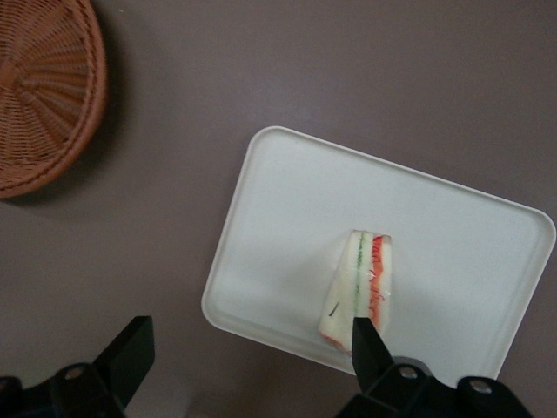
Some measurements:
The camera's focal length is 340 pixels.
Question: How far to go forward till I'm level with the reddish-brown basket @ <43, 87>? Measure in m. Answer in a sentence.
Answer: The approach-axis offset between the TCP and the reddish-brown basket @ <43, 87> is 0.283 m.

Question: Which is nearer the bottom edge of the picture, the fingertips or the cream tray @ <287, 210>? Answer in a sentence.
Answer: The fingertips are closer to the bottom edge than the cream tray @ <287, 210>.

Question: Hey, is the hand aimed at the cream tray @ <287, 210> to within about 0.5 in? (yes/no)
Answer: no

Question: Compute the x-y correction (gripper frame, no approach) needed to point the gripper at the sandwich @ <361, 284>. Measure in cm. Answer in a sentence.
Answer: The in-plane displacement from the gripper axis to the sandwich @ <361, 284> amounts to 10.1 cm right and 5.8 cm down.

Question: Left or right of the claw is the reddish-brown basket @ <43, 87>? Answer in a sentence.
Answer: With the gripper as reference, the reddish-brown basket @ <43, 87> sits to the left.

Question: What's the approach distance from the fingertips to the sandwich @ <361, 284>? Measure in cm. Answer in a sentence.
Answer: In the gripper's forward direction, the gap from the tips to the sandwich @ <361, 284> measures 19.7 cm.

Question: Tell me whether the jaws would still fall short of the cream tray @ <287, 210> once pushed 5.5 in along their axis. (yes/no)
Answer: yes

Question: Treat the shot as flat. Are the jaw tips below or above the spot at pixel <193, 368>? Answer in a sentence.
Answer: In the shot, the jaw tips are above the spot at pixel <193, 368>.

